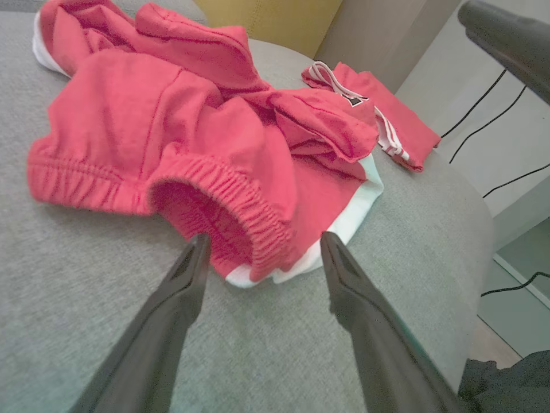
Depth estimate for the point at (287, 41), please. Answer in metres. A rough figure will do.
About 0.71 m
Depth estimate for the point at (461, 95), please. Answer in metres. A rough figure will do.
About 0.88 m
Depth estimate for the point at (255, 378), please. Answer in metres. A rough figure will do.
About 0.11 m
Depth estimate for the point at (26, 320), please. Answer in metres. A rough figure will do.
About 0.09 m
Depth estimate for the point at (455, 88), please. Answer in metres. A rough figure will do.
About 0.88 m
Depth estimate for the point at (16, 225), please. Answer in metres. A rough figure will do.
About 0.10 m
